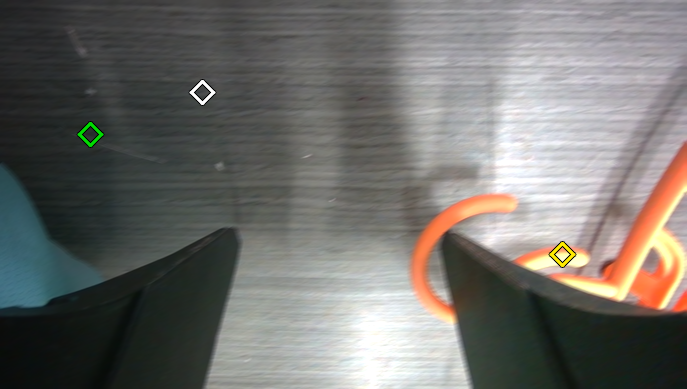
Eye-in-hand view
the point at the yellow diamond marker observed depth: 0.135 metres
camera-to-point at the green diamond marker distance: 0.142 metres
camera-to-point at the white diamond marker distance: 0.136 metres
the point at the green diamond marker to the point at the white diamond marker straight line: 0.052 metres
